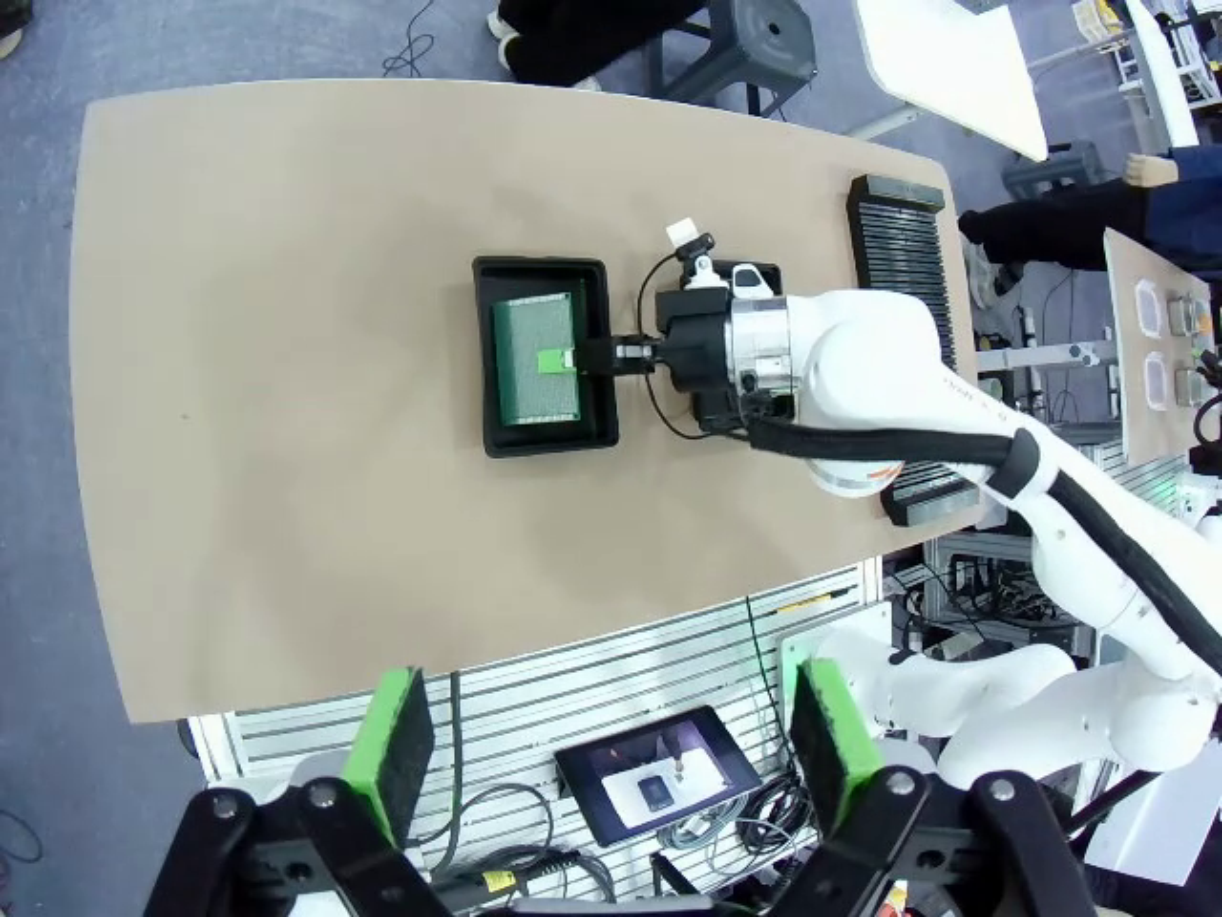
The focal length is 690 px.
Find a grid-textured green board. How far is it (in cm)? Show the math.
Location: (531, 325)
Opposite edges: (533, 297), (542, 420)
Apparent span = √((542 - 533)² + (420 - 297)²) = 123 px
Real span ≈ 11.7 cm
Distance = focal length · real span / apparent span = 690 · 11.7 / 123 = 65.6 cm
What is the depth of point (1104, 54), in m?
3.496
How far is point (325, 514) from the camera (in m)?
0.591
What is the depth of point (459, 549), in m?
0.649
